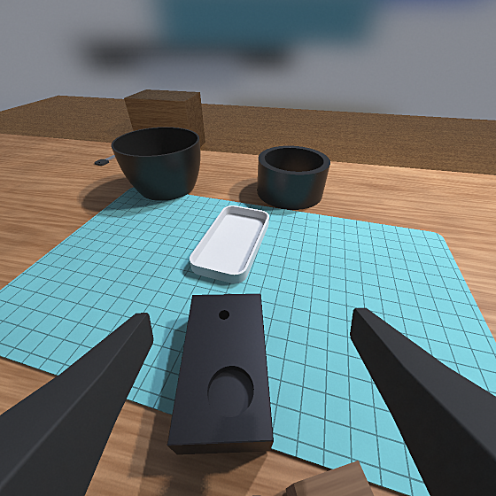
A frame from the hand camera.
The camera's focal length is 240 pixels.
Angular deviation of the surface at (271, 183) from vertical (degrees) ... 0
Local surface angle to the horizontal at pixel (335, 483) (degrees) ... 0
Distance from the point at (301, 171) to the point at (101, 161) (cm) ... 33.2
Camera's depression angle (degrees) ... 42
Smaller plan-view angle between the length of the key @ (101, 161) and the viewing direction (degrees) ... 23
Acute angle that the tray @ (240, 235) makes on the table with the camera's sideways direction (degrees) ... 73
